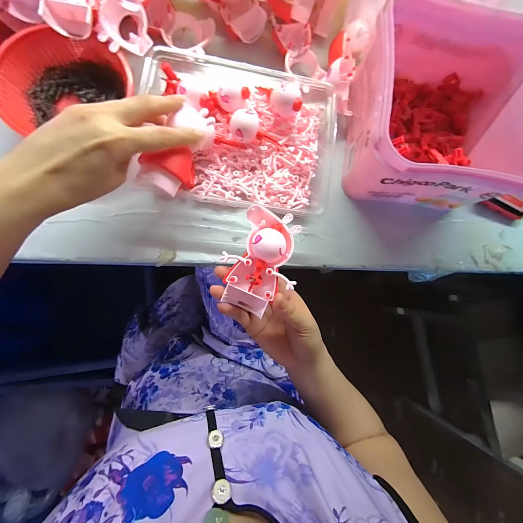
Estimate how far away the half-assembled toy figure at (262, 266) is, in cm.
25.7
